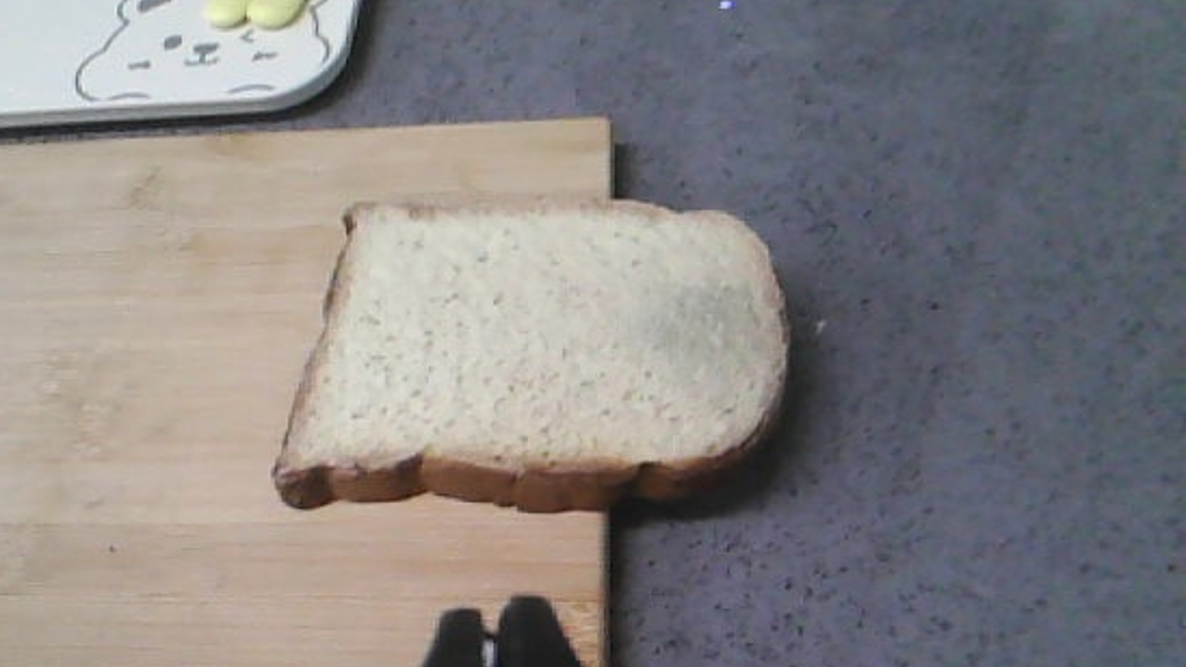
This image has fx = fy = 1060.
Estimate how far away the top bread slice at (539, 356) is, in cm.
30.2
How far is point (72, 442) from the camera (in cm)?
32.8
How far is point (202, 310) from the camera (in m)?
0.357
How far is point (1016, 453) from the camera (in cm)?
30.2
